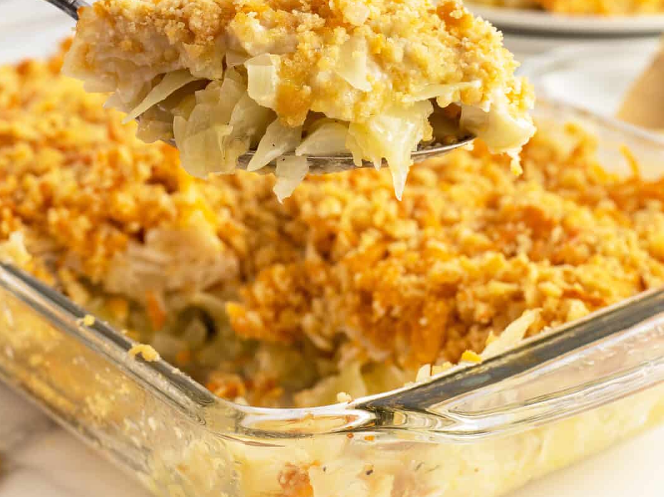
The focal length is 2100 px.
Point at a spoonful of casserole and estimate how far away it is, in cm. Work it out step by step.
Pixel: (300, 71)
Opposite edges: (67, 55), (532, 98)
Size in pixels = √((532 − 67)² + (98 − 55)²) = 467 px
Actual size ≈ 14.2 cm
Distance = focal length × actual size / size in pixels = 2100 × 14.2 / 467 = 63.9 cm
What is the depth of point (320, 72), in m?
0.631
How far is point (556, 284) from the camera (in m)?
0.677
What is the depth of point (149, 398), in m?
0.644
